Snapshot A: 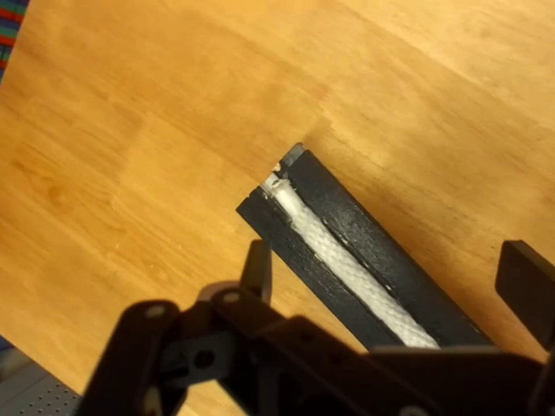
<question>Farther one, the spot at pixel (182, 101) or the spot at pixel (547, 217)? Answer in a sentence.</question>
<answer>Depth comparison of the spot at pixel (182, 101) and the spot at pixel (547, 217): the farther is the spot at pixel (182, 101).</answer>
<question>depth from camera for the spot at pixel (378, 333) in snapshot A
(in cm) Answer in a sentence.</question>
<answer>Along the camera's viewing axis, the spot at pixel (378, 333) in snapshot A is 30 cm out.</answer>
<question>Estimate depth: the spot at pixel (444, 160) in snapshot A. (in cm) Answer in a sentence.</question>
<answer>Looking through the camera, the spot at pixel (444, 160) in snapshot A is about 31 cm away.</answer>
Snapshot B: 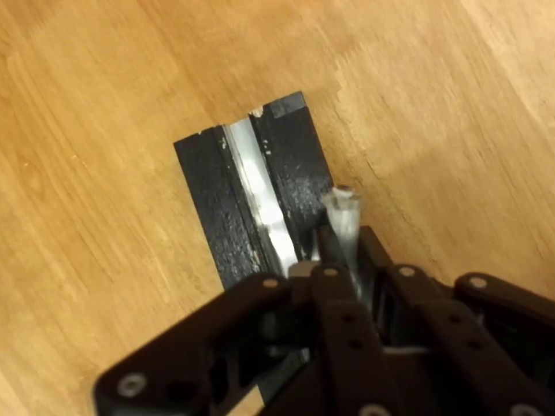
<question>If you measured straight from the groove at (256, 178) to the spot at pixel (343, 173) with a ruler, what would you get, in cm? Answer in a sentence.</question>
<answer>From the groove at (256, 178) to the spot at pixel (343, 173) it is 7 cm.</answer>
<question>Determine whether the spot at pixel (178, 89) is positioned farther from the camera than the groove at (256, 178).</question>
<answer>Yes.</answer>
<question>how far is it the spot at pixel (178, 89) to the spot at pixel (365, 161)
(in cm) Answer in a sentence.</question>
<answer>The distance of the spot at pixel (178, 89) from the spot at pixel (365, 161) is about 12 cm.</answer>
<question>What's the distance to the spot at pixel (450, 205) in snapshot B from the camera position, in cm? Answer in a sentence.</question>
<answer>Looking through the camera, the spot at pixel (450, 205) in snapshot B is about 25 cm away.</answer>
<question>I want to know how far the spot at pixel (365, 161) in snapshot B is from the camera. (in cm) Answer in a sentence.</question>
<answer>Looking through the camera, the spot at pixel (365, 161) in snapshot B is about 25 cm away.</answer>
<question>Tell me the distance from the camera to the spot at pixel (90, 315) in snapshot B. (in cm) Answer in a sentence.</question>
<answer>From where the picture was taken, the spot at pixel (90, 315) in snapshot B is about 29 cm away.</answer>
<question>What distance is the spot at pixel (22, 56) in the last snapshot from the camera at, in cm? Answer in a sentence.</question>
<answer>The estimated depth of the spot at pixel (22, 56) in the last snapshot from the camera is 28 cm.</answer>
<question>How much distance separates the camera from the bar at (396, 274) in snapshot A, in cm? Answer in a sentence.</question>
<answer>The camera is separated from the bar at (396, 274) in snapshot A by 28 cm.</answer>
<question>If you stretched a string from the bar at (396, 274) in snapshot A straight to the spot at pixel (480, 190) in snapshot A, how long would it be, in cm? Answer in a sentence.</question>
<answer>Measured point to point, the bar at (396, 274) in snapshot A and the spot at pixel (480, 190) in snapshot A are 10 cm apart.</answer>
